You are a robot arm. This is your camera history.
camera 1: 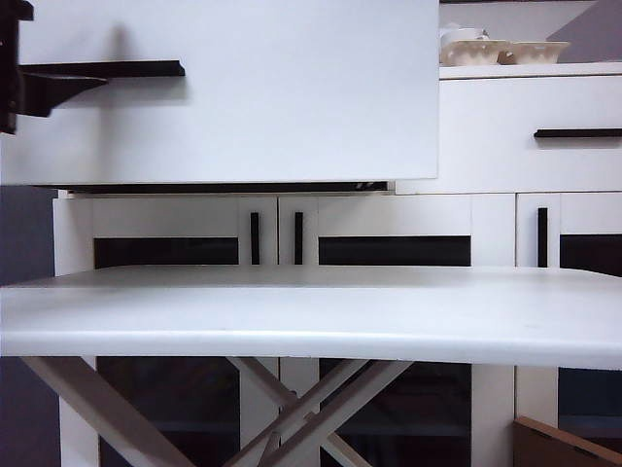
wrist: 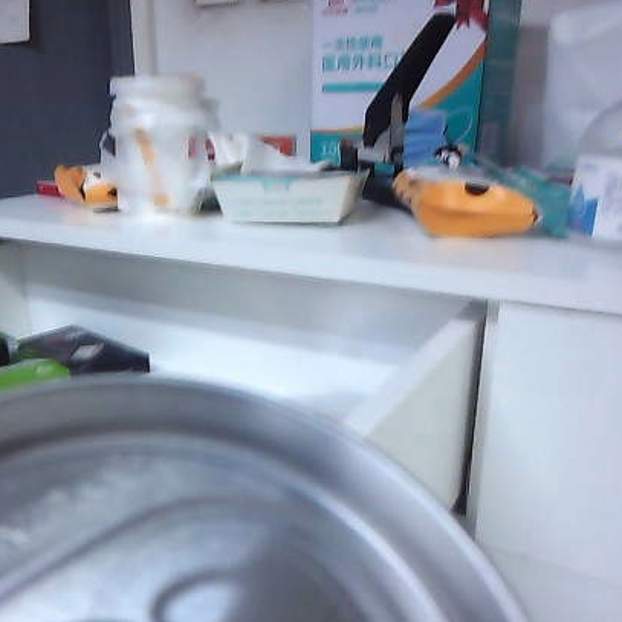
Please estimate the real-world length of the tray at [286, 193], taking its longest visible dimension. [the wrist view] Roughly 131 millimetres.
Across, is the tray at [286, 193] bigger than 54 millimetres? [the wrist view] No.
